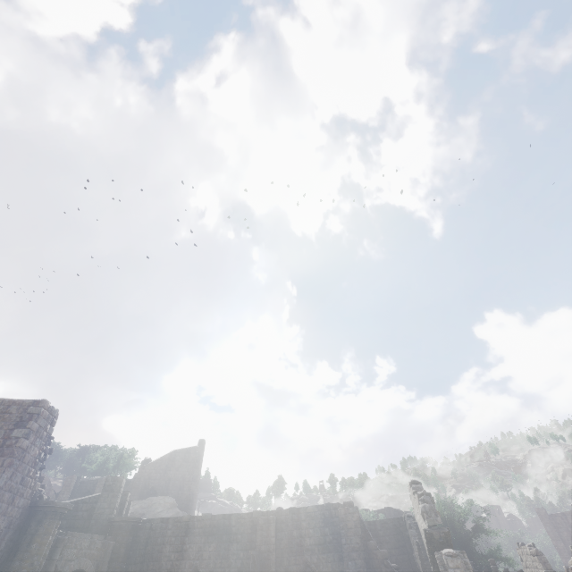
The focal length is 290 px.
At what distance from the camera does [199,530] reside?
802 inches

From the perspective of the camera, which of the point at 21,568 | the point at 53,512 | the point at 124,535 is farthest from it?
the point at 124,535

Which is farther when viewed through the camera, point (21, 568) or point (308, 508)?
point (308, 508)

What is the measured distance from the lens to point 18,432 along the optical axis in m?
14.9

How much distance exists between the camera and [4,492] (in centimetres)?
1383

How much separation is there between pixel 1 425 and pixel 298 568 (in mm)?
18918

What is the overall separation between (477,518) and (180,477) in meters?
46.2

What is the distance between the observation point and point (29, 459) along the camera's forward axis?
15.3 meters

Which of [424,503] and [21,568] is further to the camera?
[21,568]

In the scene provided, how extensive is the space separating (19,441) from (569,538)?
69.7m

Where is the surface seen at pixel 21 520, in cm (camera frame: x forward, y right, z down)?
(1505, -1394, 1234)

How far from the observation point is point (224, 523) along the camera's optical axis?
20234 millimetres

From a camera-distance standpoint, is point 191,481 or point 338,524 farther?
point 191,481

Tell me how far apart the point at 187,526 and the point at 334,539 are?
10.6 metres

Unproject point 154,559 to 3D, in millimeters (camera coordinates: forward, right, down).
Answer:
(19844, -9147, 19007)

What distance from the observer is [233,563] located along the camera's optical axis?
18625 mm

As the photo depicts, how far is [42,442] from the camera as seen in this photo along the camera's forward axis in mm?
16203

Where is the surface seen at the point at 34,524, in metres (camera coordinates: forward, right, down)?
(15.27, -13.43, 12.71)

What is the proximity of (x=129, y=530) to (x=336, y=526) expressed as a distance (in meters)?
14.9

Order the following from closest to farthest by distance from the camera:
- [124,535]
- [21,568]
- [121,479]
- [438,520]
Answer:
1. [438,520]
2. [21,568]
3. [124,535]
4. [121,479]

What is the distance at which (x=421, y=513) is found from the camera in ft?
40.5

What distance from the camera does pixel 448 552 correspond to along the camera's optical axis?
9930 millimetres

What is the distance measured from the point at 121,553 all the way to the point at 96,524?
282cm
